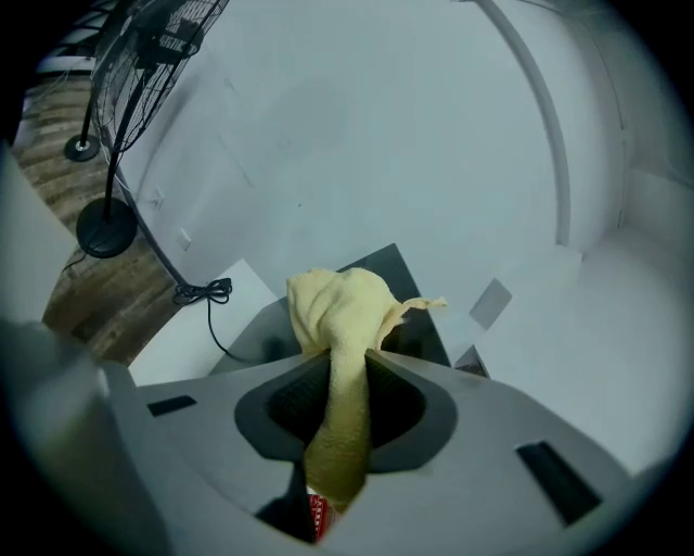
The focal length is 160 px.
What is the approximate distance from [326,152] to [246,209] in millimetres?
366

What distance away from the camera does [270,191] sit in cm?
52.5

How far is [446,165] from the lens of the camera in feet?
1.507

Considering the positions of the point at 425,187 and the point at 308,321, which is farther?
the point at 425,187

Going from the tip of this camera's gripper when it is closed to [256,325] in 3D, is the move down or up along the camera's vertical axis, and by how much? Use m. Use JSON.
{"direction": "down", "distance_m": 0.089}

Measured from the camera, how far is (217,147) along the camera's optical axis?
43.3 centimetres

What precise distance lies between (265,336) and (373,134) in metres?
0.642

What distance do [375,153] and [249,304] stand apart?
2.124 ft

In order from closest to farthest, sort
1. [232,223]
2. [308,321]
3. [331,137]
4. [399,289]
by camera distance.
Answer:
[308,321] < [399,289] < [331,137] < [232,223]

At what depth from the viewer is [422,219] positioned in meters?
0.561

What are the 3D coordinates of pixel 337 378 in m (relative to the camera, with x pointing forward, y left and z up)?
(0.094, 0.007, -0.068)

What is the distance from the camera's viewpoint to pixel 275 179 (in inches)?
19.93

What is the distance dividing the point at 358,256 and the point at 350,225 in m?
0.125

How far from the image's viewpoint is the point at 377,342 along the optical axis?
11.0cm

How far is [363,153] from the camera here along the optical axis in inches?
18.32

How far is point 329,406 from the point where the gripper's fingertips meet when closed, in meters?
0.040

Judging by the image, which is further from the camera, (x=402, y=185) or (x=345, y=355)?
(x=402, y=185)

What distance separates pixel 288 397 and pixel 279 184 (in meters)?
0.624

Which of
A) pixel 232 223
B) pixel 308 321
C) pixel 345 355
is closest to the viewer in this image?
pixel 345 355

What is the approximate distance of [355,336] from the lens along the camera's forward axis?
103 millimetres

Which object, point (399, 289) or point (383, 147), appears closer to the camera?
point (399, 289)

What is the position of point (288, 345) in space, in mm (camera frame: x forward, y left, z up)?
(227, 90, -111)

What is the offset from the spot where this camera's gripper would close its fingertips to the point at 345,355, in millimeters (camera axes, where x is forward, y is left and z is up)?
(-9, -5, 0)

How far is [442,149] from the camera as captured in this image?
0.433 meters

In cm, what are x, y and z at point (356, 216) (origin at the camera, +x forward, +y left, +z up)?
(56.5, -2.6, 19.9)

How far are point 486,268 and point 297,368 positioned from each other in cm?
87.6

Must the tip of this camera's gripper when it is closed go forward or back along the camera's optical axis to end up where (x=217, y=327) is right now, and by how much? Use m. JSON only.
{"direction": "forward", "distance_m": 0.257}
